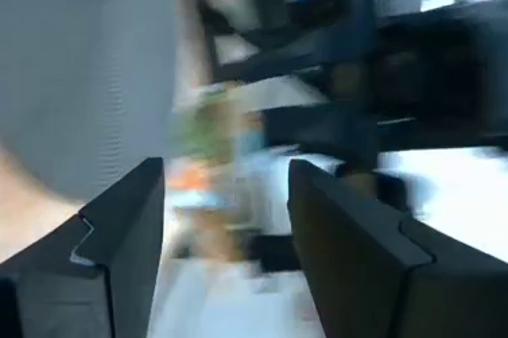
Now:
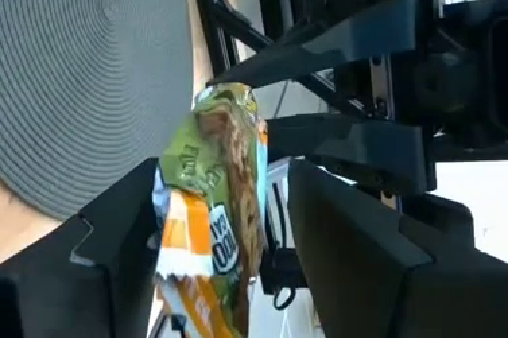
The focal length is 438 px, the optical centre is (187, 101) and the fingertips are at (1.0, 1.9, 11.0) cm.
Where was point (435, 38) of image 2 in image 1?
[391, 43]
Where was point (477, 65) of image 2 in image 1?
[426, 65]
